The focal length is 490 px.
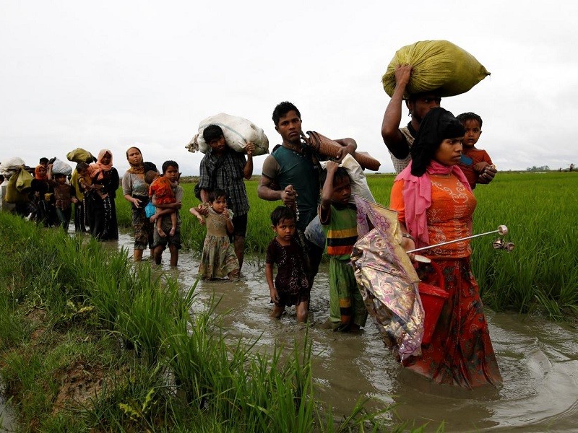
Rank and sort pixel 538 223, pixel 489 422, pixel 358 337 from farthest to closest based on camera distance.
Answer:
pixel 538 223, pixel 358 337, pixel 489 422

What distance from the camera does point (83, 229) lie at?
9.71 m

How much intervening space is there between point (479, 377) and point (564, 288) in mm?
1636

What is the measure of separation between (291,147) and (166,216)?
285 cm

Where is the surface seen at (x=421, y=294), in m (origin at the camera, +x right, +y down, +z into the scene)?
(0.67, 0.39, 2.47)

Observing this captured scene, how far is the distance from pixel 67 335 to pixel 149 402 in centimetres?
107

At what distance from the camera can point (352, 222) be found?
3458 millimetres

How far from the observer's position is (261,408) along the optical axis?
5.72 feet

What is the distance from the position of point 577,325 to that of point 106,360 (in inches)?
126

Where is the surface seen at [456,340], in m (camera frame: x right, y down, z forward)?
(0.88, 0.66, 2.58)

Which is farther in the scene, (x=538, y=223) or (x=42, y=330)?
(x=538, y=223)

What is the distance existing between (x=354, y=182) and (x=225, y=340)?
4.56ft

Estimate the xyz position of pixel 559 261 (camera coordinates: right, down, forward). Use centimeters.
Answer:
(215, 36, 392)

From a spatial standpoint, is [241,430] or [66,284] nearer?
[241,430]

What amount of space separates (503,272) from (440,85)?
1.93m

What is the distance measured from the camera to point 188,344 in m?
2.20

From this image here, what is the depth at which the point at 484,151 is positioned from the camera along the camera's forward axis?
3146 mm

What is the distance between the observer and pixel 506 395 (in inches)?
98.5

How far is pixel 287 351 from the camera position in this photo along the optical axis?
10.5 feet

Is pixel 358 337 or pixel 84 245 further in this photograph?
pixel 84 245

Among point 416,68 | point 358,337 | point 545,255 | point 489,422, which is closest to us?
point 489,422

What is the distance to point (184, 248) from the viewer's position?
744cm

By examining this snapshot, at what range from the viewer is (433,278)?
2589mm
